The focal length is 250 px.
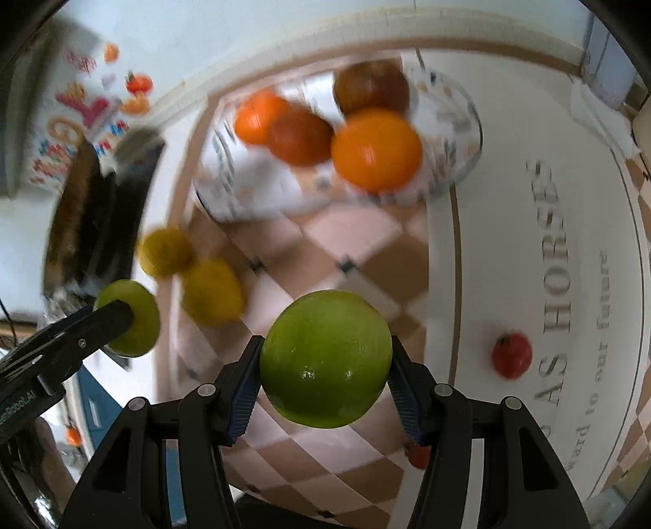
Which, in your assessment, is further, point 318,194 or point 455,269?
point 318,194

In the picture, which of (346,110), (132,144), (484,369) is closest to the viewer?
(484,369)

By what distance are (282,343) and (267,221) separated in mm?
157

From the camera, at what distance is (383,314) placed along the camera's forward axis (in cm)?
17.7

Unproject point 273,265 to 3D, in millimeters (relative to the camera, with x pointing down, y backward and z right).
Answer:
(-9, -215, -44)

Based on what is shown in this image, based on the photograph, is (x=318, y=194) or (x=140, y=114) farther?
(x=140, y=114)

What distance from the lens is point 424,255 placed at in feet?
0.56

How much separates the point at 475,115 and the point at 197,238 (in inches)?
11.76

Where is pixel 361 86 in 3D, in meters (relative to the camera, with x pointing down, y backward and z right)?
(-0.139, -0.144, 0.028)

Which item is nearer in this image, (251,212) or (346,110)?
(346,110)

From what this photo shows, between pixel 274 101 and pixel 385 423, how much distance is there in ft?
0.93

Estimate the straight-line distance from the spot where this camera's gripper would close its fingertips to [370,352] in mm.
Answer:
46

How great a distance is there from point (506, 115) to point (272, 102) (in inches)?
8.71

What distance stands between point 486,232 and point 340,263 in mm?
116

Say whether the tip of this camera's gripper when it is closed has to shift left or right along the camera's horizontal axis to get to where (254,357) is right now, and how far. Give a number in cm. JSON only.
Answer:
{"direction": "left", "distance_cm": 3.0}

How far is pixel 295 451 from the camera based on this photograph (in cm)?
18.3

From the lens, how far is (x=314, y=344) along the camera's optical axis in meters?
0.09

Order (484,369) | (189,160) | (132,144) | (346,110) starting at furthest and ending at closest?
(132,144) > (189,160) > (346,110) > (484,369)

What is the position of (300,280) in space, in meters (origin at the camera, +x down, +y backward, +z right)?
(0.003, -0.204, -0.019)

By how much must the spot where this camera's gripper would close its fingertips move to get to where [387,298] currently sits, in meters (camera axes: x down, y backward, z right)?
(-0.020, -0.048, 0.044)

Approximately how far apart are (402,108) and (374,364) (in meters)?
0.18

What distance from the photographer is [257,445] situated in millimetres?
197

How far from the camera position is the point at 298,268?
206 millimetres

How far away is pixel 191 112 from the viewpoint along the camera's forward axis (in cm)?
32.9

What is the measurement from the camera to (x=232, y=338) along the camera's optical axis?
0.725ft

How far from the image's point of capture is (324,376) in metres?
0.08

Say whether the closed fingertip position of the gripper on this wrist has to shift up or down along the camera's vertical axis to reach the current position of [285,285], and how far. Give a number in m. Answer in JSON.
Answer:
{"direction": "up", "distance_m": 0.029}
